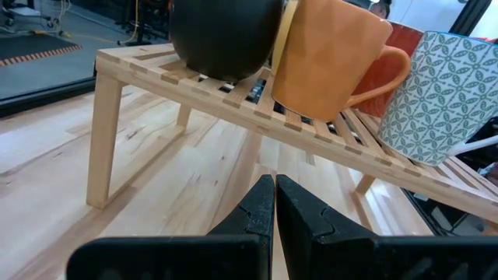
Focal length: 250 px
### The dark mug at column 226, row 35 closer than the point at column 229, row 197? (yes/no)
yes

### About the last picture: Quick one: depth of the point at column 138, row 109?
51.7 centimetres

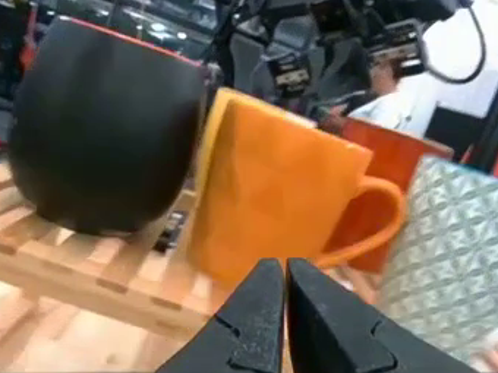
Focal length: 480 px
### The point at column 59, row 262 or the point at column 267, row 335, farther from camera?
the point at column 59, row 262

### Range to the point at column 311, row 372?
8.1 centimetres

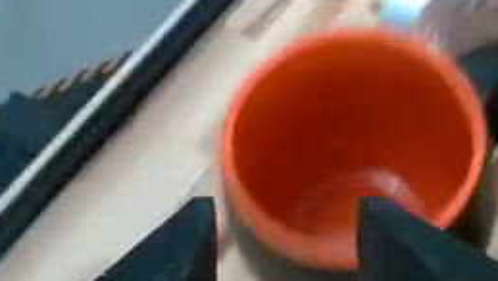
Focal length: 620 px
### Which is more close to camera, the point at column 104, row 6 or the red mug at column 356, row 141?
the red mug at column 356, row 141

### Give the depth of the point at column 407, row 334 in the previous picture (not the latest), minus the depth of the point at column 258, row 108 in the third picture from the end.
-15.0 centimetres

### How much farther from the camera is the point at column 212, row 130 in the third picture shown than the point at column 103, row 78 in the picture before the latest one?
32.0 centimetres

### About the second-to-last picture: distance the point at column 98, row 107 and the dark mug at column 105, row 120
0.7 centimetres

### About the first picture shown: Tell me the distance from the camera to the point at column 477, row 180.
26.3 centimetres

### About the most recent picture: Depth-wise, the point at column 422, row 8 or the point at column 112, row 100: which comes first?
the point at column 422, row 8

